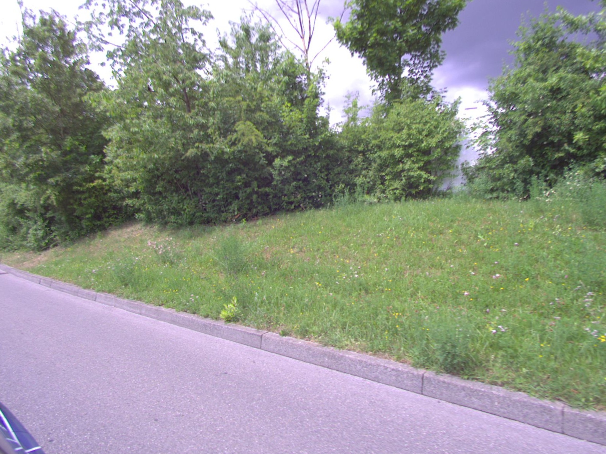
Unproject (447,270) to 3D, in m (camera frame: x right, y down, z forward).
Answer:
(2.07, 0.61, 5.52)

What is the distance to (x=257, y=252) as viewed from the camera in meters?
7.75

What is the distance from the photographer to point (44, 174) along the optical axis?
1489 cm

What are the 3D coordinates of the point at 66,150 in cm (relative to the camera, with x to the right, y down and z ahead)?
(-840, -264, 1379)

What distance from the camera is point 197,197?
11.6m

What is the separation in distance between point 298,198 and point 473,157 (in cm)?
490

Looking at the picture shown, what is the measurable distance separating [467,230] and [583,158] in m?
4.47

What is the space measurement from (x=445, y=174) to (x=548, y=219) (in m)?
4.45

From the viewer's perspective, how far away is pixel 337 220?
9031 mm

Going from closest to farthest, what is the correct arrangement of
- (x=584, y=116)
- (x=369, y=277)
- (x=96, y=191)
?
(x=369, y=277) → (x=584, y=116) → (x=96, y=191)

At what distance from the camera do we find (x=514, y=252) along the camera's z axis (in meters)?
5.61

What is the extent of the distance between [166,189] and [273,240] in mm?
5404

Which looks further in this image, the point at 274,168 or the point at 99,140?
the point at 99,140

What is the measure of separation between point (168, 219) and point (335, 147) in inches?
225

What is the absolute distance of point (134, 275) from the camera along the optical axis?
7885 mm

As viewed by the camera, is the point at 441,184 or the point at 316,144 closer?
the point at 441,184

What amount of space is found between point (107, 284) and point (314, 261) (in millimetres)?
4640

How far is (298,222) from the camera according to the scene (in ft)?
30.2

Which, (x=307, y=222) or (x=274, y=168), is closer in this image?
(x=307, y=222)

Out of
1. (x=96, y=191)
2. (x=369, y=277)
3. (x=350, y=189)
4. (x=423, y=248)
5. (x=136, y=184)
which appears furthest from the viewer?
(x=96, y=191)

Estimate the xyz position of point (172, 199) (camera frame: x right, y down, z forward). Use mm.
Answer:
(-3981, -817, 11764)

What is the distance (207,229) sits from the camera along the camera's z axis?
10.7 meters

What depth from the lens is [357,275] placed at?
5619 millimetres
